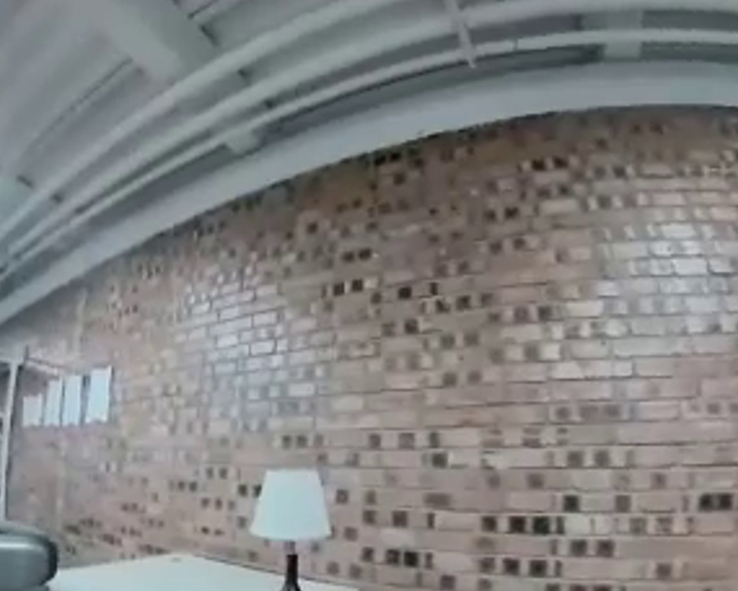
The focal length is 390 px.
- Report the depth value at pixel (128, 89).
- 1692mm
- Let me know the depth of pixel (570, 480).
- 900mm
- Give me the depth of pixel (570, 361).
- 1034mm
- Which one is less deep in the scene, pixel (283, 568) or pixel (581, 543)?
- Pixel (581, 543)
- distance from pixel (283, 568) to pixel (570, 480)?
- 913mm
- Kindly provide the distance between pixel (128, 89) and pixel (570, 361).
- 2154mm
